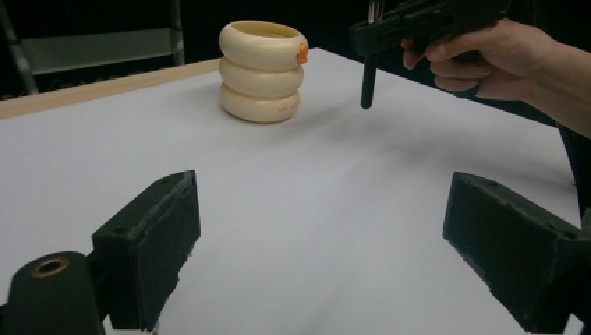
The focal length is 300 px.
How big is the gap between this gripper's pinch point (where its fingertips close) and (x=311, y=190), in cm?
17.2

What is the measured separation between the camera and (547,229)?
68 mm

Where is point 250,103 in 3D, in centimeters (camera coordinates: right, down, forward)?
(-5.3, -7.4, 35.1)

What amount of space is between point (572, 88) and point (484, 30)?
10.7cm

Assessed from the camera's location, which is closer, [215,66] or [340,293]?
[340,293]

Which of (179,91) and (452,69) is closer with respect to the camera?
(452,69)

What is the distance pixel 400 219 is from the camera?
271 millimetres

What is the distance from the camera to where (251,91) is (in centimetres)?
34.2

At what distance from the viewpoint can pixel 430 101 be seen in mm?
517

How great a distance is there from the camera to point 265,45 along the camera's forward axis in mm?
315

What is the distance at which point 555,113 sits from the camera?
30.3 centimetres

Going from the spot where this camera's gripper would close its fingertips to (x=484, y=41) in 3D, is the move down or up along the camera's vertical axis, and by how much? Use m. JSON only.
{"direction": "up", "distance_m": 0.118}

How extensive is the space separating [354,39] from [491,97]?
0.16 meters

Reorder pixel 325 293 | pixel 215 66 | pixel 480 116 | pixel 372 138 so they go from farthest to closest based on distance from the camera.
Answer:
pixel 215 66, pixel 480 116, pixel 372 138, pixel 325 293

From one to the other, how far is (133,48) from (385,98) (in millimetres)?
1589

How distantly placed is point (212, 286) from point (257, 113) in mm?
214

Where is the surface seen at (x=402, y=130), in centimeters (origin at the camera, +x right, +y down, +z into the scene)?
(14.6, -5.1, 41.5)

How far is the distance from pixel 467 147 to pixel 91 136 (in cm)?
44.8

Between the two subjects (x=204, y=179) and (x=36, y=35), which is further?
(x=36, y=35)

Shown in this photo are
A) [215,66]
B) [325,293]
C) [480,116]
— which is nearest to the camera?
[325,293]

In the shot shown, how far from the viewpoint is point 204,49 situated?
89.53 inches

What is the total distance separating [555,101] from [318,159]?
23.9 cm

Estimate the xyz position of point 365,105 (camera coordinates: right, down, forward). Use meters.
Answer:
(0.073, -0.064, 0.313)

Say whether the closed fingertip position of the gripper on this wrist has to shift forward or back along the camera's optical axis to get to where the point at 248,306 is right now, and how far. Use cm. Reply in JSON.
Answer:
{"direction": "forward", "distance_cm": 7.4}

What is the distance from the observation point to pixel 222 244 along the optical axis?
0.22 metres

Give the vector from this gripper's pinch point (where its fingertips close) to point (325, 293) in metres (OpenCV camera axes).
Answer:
(0.010, 0.077, 0.089)

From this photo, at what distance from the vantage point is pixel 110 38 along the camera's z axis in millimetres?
1503
